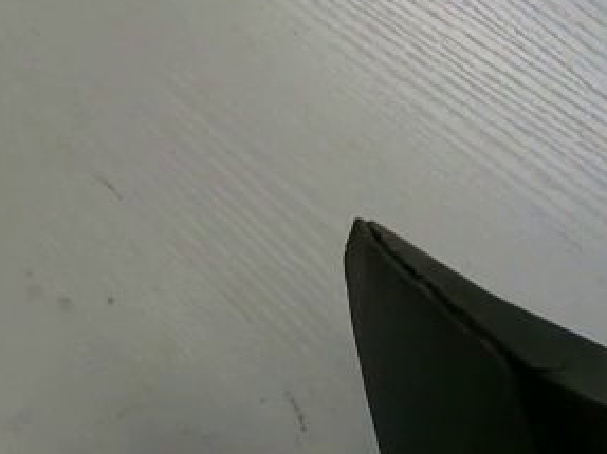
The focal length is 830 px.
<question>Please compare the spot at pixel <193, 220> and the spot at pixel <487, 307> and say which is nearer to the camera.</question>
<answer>The spot at pixel <487, 307></answer>
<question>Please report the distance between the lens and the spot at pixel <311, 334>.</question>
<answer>31.7 cm</answer>
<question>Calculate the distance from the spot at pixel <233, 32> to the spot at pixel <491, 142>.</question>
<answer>10.5 cm</answer>
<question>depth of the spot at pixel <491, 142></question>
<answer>30.6 cm</answer>
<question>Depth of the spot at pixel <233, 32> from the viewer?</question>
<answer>32.3 cm</answer>
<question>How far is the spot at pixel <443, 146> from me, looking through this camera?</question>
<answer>30.9 cm</answer>
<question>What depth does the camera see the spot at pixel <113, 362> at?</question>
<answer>33.1 cm</answer>
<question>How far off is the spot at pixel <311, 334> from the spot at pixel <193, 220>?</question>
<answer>6.3 cm</answer>
